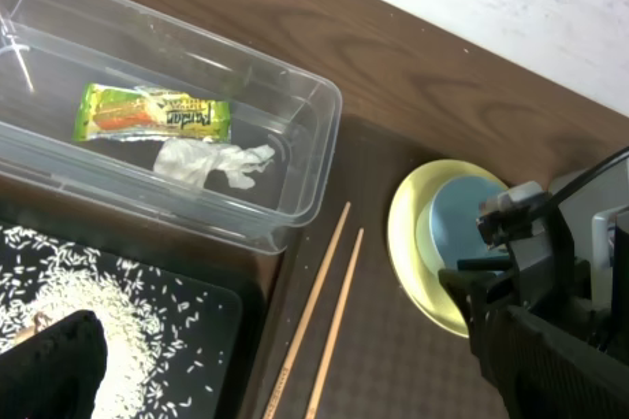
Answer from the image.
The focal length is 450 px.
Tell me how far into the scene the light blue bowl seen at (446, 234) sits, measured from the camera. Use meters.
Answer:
It's roughly 0.419m from the lens.
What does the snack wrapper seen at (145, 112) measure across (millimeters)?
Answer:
50mm, roughly.
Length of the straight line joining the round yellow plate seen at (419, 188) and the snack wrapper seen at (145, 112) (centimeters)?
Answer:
Roughly 28.5cm.
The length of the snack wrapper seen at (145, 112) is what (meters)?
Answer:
Probably 0.132m.
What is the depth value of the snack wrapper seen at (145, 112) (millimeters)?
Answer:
409mm from the camera.
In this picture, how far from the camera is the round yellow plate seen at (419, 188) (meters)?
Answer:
I'd say 0.469m.
